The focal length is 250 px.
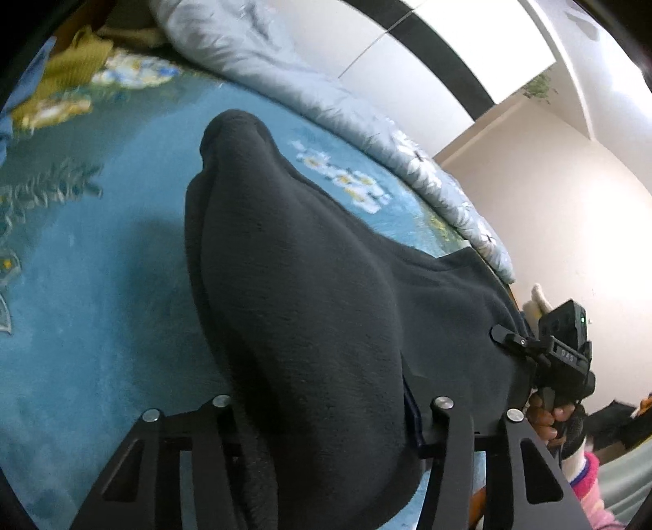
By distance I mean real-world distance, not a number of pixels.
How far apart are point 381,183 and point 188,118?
0.412 m

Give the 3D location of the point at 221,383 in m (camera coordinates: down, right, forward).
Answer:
(0.056, -0.064, 0.131)

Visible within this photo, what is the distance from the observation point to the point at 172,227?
15.9 centimetres

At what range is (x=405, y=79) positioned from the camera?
48.89 inches

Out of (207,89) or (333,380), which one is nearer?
(333,380)

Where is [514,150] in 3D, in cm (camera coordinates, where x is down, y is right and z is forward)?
(-166.4, 224.1, 207.0)

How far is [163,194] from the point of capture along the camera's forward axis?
0.548ft

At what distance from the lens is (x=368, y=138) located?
21.19 inches

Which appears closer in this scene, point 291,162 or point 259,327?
point 259,327

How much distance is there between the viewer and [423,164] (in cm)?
64.1

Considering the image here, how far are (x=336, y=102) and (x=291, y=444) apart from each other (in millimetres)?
678

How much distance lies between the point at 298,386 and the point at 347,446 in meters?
0.025

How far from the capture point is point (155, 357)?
0.371 feet

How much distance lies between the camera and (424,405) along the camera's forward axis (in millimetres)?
78

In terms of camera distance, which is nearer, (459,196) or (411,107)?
(459,196)

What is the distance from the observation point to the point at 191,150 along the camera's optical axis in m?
0.215

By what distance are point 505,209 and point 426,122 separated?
1.358 metres
